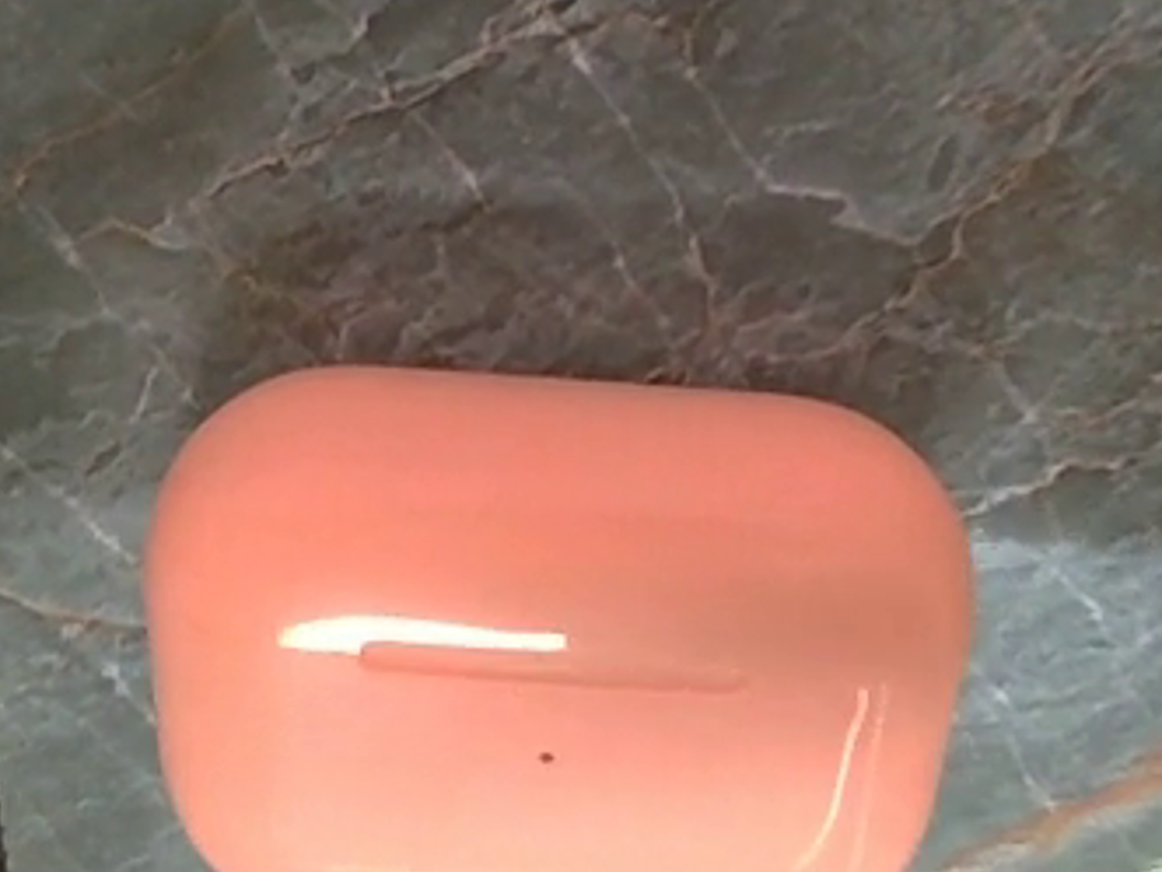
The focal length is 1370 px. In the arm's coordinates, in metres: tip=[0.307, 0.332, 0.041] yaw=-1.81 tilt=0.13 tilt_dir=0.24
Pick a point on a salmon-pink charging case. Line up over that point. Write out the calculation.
Salmon-pink charging case: at (561, 653)
Spot straight below the gripper: (598, 772)
Error right in the image ≈ -0.002 m
Error up in the image ≈ 0.010 m
Image right, in the arm's axes = (cos(yaw), sin(yaw)) = (cos(-1.81), sin(-1.81)) = (-0.237, -0.972)
Image up, in the arm's axes = (-sin(yaw), cos(yaw)) = (0.972, -0.237)
Move = error right × image right + error up × image up = -0.002 × (-0.237, -0.972) + 0.010 × (0.972, -0.237) = (0.010, 0.000) m
New position = tip + move = (0.307, 0.332) + (0.010, 0.000) = (0.317, 0.332) m
Distance to move = √(0.010² + 0.000²) = 0.010 m
Lined up before the move (within 0.02 m)? 0.010 < 0.02, so yes
